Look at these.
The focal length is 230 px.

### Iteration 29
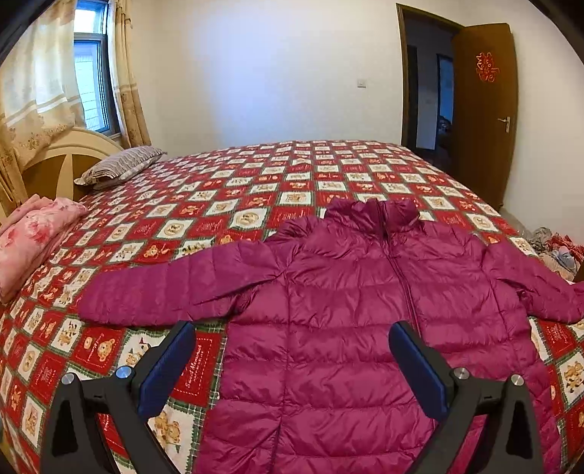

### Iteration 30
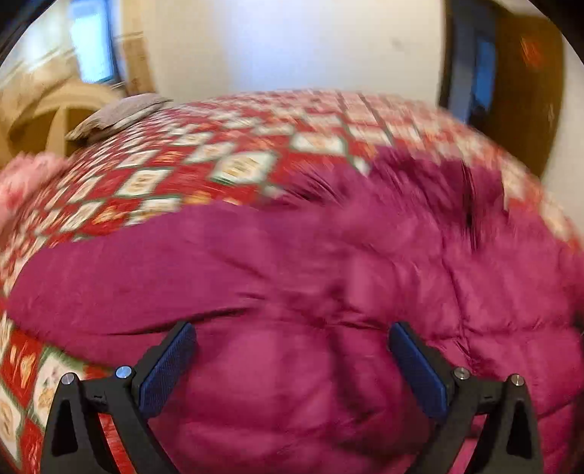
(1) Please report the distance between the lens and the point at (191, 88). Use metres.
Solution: The depth is 1.501 metres.
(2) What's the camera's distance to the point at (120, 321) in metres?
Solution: Around 0.127 metres.
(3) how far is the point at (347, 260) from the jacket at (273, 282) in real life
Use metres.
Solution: 0.052 metres or so.
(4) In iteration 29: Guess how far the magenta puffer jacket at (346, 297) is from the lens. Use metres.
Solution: Maybe 0.287 metres.
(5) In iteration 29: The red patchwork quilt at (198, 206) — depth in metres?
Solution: The camera is 0.617 metres from the red patchwork quilt at (198, 206).
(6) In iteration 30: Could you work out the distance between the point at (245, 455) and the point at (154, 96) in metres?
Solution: approx 1.582 metres
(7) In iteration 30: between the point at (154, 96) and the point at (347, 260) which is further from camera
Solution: The point at (154, 96) lies farther out.
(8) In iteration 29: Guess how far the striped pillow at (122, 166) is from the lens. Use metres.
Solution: I'd say 1.049 metres.
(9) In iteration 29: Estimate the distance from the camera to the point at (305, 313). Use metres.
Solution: About 0.265 metres.
